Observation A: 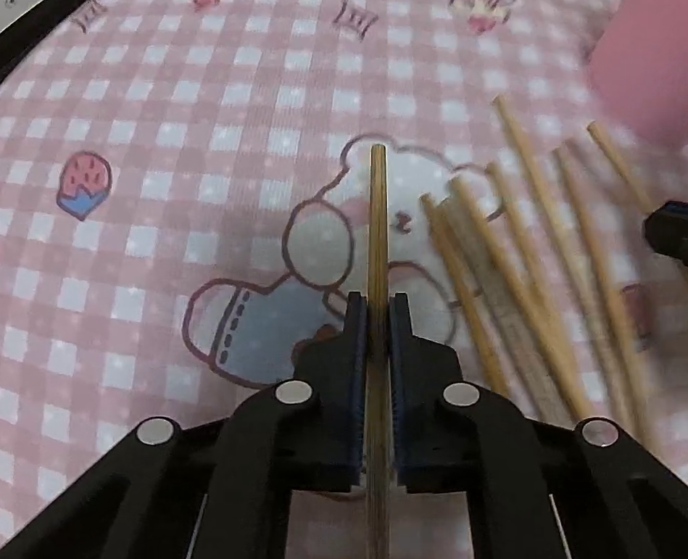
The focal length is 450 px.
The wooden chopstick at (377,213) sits 14.9 cm from the camera.
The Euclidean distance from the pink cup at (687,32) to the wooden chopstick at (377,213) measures 15.6 cm.
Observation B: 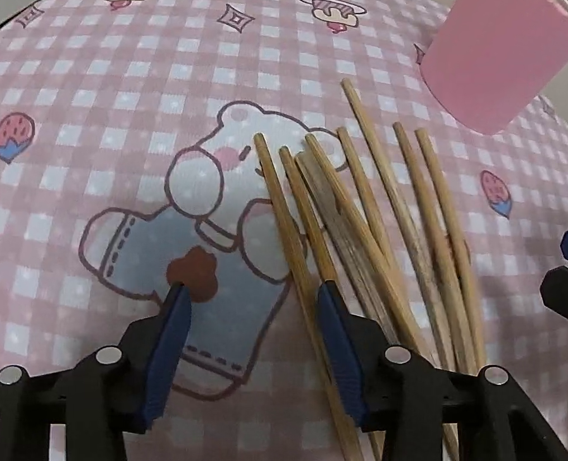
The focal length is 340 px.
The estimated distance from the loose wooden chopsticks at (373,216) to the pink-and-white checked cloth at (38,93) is 18.2 cm.
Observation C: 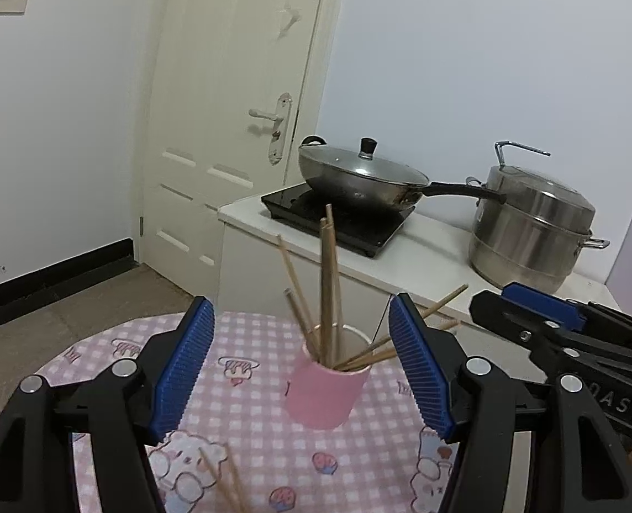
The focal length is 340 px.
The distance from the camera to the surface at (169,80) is 125.8 cm.
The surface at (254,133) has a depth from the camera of 116.1 cm.
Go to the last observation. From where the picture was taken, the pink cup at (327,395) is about 33.5 cm away.
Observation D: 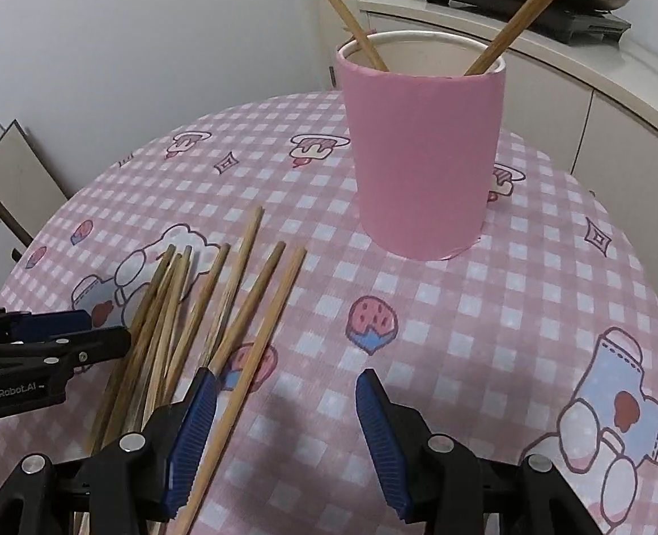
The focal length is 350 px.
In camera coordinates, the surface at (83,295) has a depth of 21.5 cm.
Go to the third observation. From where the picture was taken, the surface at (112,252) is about 161.7 cm away.
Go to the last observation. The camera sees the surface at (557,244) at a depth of 18.9 cm.
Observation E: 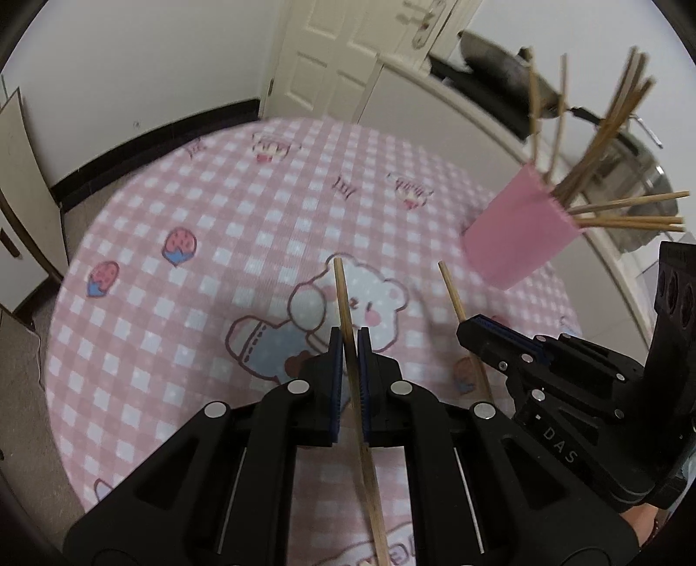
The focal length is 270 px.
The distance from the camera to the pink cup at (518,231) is 19.3 cm.
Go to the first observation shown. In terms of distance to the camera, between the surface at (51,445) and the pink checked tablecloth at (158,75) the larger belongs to the pink checked tablecloth at (158,75).
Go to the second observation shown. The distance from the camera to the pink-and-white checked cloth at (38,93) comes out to 13.9 cm.
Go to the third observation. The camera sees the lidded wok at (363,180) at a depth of 66.1 cm.
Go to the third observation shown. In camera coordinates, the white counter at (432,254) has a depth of 73.2 cm.
